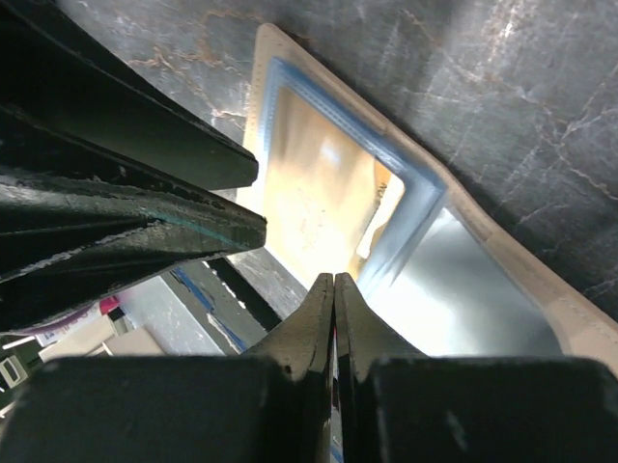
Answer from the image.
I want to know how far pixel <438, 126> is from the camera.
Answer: 0.112 meters, roughly.
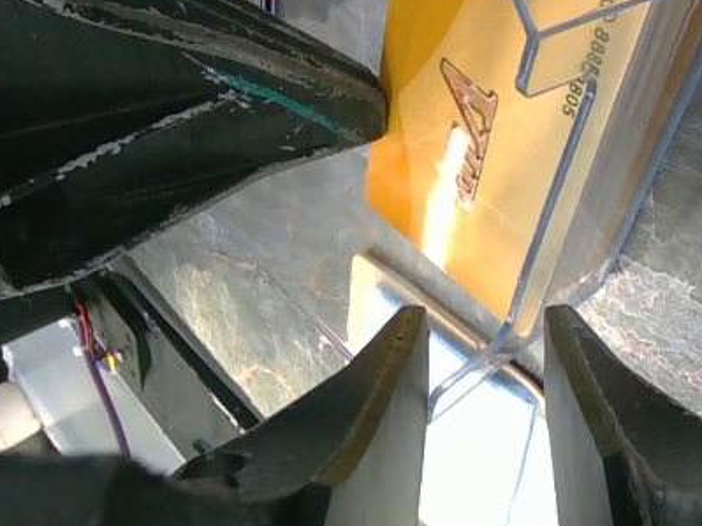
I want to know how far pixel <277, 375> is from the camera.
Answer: 0.379 meters, roughly.
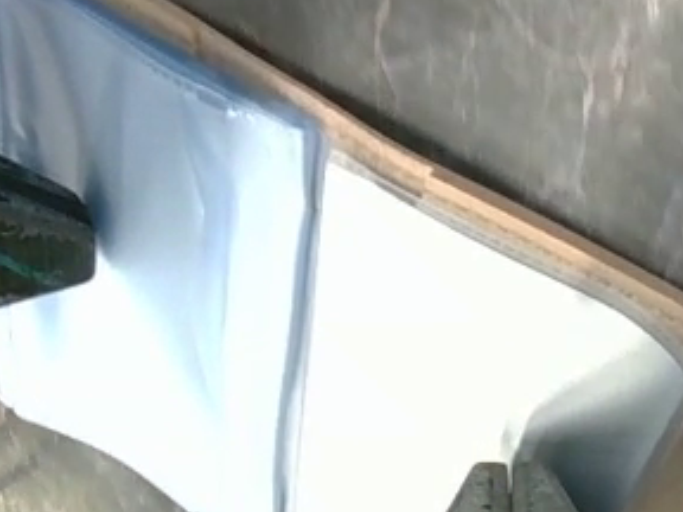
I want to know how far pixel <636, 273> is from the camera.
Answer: 0.123 meters, roughly.
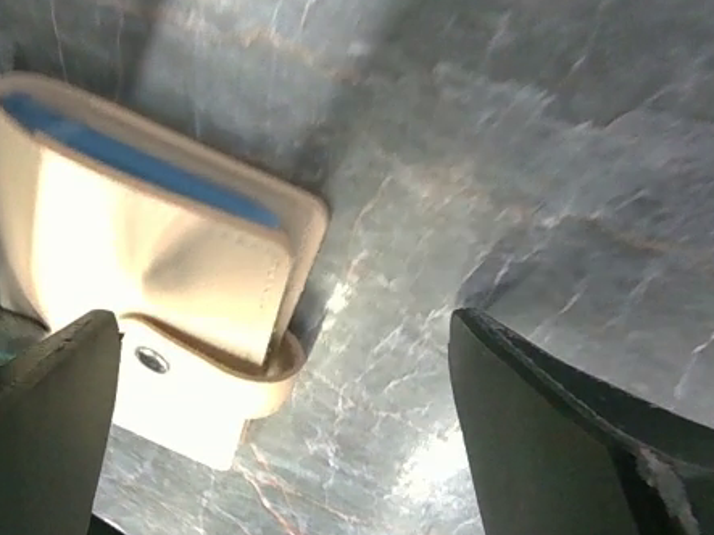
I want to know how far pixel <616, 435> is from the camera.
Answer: 0.084 meters, roughly.
